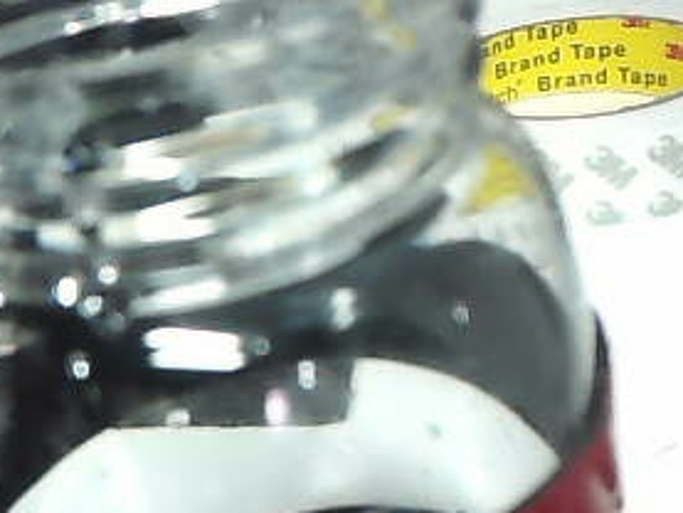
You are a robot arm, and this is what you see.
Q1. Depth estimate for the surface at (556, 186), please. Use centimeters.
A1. 30.2

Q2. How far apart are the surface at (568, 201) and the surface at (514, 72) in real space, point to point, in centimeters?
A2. 9.0

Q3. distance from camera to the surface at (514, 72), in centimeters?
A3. 38.1

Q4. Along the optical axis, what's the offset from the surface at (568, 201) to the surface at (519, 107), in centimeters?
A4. 7.5

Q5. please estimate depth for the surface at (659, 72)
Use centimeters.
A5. 37.2

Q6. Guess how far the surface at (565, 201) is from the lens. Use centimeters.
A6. 30.4

